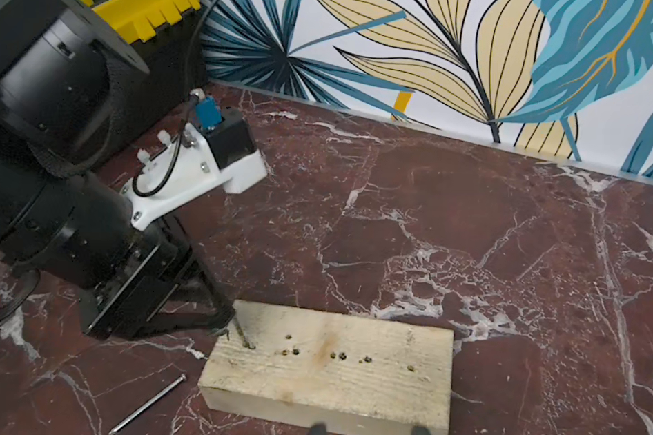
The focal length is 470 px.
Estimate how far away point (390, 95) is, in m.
0.719
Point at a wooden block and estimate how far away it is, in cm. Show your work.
Location: (370, 400)
Edges: (212, 352), (449, 391)
Size in the image = √((449 − 212)² + (391 − 352)²) = 240 px
True size ≈ 19.9 cm
Depth = focal length × true size / size in the image = 470 × 19.9 / 240 = 39.0 cm
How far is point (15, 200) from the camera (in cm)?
24.1
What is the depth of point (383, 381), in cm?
37.1
